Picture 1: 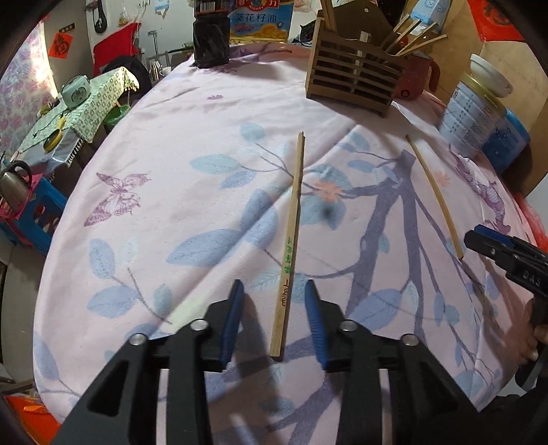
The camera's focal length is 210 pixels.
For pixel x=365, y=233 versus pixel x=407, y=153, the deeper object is pixel x=407, y=153.
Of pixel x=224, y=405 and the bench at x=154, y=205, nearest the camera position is pixel x=224, y=405.
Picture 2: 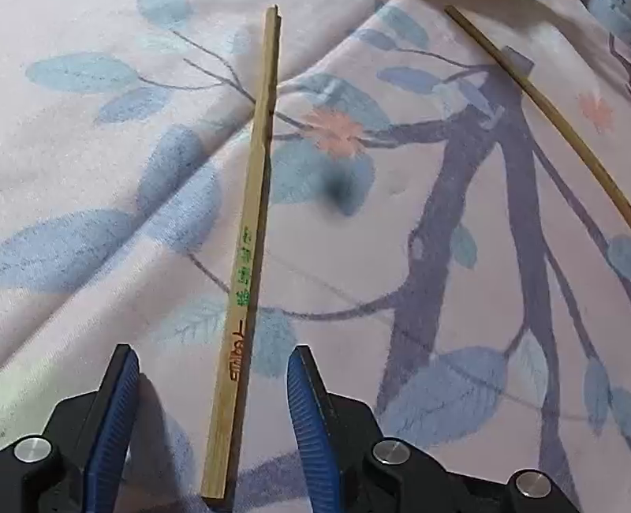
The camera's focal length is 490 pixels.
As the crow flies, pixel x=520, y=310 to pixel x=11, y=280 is 17.4cm.
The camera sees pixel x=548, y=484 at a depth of 7.2cm.
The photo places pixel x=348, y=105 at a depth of 19.9cm.
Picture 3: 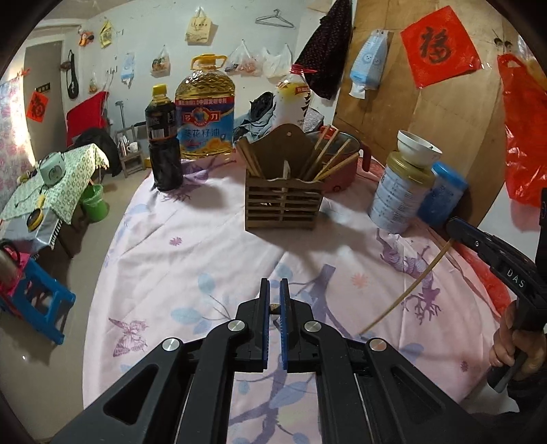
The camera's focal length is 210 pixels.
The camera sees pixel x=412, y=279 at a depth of 37.0cm.
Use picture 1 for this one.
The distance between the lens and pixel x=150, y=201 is 15.5cm.
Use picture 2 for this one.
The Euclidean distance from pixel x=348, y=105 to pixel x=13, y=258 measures 14.4cm.
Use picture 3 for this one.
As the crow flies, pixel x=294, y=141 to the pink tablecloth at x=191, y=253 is 27.3cm.
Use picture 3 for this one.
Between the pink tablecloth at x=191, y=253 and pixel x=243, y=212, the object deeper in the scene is pixel x=243, y=212.
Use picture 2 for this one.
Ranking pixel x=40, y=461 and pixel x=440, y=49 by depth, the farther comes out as pixel x=440, y=49.
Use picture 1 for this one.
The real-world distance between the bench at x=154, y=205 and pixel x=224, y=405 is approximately 15.5cm.
